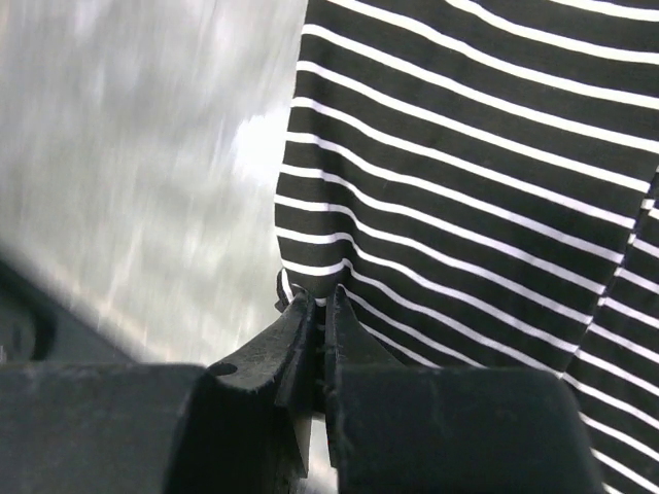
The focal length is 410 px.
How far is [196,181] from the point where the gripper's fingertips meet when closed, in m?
0.068

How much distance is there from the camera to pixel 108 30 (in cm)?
15.5

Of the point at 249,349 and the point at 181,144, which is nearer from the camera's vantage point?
the point at 249,349

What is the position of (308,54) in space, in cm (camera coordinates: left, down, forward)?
(0.9, -6.1, 12.9)

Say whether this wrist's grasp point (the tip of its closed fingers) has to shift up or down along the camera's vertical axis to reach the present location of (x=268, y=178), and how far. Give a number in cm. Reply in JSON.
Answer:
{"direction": "up", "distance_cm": 4.3}

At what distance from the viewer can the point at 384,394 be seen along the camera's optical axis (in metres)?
0.032

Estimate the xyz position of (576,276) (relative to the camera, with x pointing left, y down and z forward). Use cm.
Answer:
(-7.2, 0.9, 12.1)

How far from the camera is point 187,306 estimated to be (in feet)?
0.583

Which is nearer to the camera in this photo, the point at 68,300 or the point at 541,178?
the point at 541,178

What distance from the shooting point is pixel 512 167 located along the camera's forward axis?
0.394 ft

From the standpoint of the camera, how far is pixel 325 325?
4.05 inches

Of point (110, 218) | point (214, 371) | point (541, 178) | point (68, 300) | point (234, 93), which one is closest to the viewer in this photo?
point (214, 371)

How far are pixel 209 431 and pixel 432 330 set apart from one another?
4.37 inches

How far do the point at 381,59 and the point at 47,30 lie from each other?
0.458 feet

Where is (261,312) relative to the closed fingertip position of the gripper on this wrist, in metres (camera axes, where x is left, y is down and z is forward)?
(0.026, 0.009, 0.018)

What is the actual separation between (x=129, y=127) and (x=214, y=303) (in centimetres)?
8.0

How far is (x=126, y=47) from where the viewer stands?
6.07 inches

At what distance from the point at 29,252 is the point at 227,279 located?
0.365ft

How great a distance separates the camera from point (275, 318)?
0.545ft

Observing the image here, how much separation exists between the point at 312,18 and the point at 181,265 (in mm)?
110

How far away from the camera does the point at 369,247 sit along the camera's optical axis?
5.49 inches

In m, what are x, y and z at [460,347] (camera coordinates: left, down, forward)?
(-0.041, 0.035, 0.136)

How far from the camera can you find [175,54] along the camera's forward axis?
14.9 cm

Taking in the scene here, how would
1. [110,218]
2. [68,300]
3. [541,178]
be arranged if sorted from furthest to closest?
[68,300] > [110,218] > [541,178]

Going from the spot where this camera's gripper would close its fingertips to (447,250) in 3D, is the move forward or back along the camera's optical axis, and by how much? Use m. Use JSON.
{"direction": "back", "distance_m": 0.018}

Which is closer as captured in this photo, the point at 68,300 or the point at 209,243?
the point at 209,243

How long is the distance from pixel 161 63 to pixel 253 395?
0.150 metres
